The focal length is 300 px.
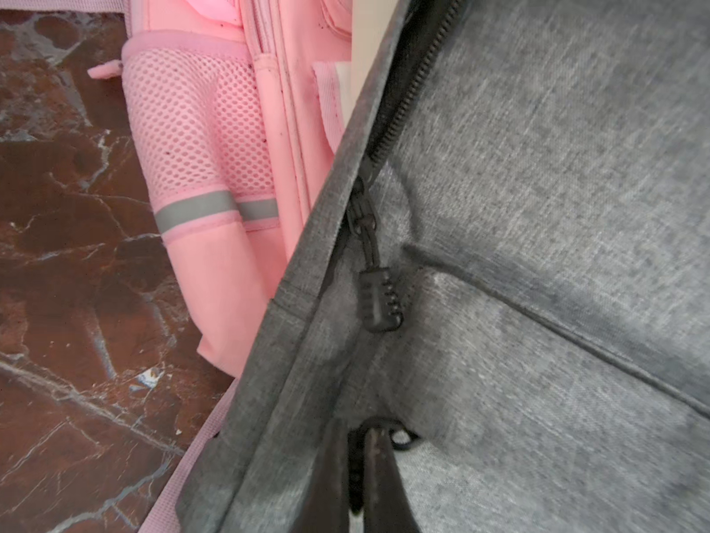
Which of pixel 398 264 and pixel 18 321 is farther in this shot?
pixel 18 321

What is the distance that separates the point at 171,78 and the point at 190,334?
0.12 meters

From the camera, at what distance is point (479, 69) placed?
8.8cm

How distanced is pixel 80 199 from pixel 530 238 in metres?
0.22

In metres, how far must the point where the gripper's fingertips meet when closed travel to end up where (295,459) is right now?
0.03

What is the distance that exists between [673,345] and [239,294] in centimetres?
15.7

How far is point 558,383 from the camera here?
0.09 meters

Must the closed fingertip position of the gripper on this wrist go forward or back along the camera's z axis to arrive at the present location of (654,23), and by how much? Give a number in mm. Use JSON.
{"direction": "back", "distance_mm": 19}

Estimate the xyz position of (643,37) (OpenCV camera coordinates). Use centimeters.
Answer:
(7.6, -5.7, 7.8)

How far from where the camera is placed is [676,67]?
7.7 cm

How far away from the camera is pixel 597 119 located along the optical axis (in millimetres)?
82

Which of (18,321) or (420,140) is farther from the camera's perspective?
(18,321)

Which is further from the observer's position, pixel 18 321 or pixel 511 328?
pixel 18 321

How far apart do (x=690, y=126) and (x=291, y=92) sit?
14.9cm

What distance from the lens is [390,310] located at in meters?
0.10

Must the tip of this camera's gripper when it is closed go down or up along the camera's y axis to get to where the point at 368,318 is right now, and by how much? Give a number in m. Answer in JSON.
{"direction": "up", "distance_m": 0.034}

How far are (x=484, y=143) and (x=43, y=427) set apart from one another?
0.24 meters

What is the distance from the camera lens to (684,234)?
0.08 metres

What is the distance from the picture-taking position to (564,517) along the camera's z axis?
0.10m

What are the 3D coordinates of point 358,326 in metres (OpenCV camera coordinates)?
(0.001, 0.019, 0.103)

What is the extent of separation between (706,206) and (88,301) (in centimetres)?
25.6

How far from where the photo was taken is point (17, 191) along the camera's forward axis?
15.7cm

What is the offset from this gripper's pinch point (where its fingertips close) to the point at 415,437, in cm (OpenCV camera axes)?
(1.9, 0.3, 0.3)

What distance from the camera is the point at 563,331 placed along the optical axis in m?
0.09

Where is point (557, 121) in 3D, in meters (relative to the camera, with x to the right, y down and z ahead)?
(0.058, -0.039, 0.085)
